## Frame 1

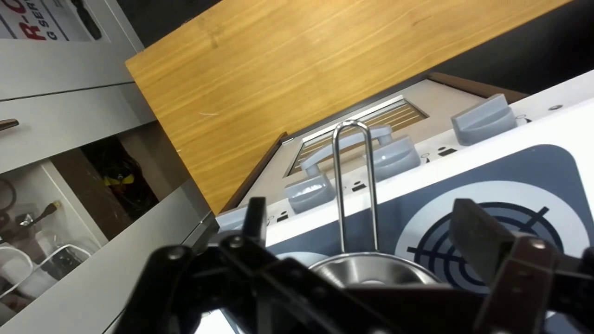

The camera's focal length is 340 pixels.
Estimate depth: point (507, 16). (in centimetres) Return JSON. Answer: {"result_cm": 59.4}
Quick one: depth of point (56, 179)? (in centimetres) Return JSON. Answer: {"result_cm": 67.1}
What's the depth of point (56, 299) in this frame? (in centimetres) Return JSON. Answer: {"result_cm": 53.8}
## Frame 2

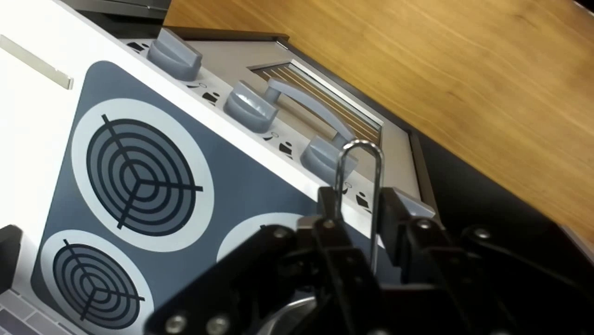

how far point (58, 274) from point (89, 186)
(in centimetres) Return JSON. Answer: {"result_cm": 10.9}
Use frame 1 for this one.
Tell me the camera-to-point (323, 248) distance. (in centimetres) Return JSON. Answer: {"result_cm": 23.3}
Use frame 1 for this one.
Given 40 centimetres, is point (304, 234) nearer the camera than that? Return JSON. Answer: {"result": true}
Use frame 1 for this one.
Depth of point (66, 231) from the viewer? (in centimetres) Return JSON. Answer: {"result_cm": 69.1}
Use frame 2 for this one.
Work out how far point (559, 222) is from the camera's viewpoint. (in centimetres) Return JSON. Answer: {"result_cm": 63.9}
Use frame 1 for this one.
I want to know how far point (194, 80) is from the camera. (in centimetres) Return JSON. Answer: {"result_cm": 73.1}
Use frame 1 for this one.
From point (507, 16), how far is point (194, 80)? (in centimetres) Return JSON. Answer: {"result_cm": 60.7}
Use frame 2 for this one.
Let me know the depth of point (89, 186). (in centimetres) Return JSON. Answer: {"result_cm": 25.5}
